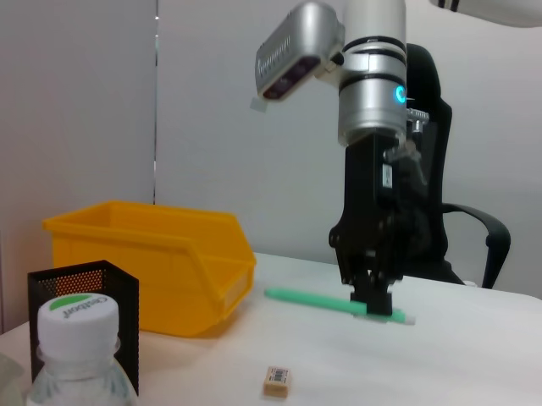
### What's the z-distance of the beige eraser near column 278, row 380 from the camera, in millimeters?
479 millimeters

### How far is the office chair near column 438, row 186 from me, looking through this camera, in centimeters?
184.8 centimeters

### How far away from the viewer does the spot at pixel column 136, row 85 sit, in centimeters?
87.0 centimeters

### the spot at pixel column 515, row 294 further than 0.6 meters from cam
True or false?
true

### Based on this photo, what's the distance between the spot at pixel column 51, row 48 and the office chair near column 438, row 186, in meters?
1.496 meters

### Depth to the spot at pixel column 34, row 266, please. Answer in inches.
25.7 inches

